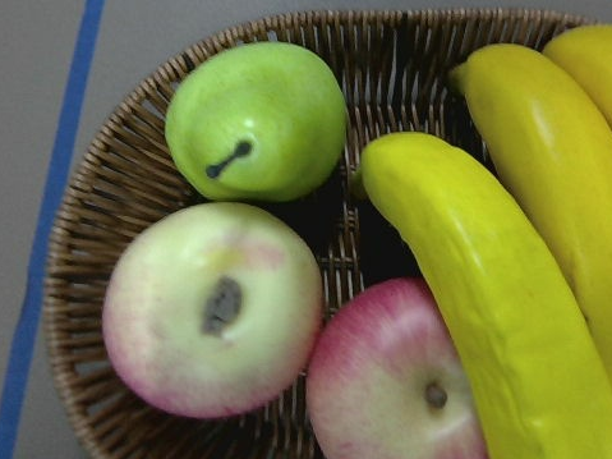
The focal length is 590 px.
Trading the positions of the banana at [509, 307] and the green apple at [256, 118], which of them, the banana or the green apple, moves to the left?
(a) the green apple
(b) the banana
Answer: b
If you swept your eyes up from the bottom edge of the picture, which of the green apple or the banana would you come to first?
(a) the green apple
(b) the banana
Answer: b
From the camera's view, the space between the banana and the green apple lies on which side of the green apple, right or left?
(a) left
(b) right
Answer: b
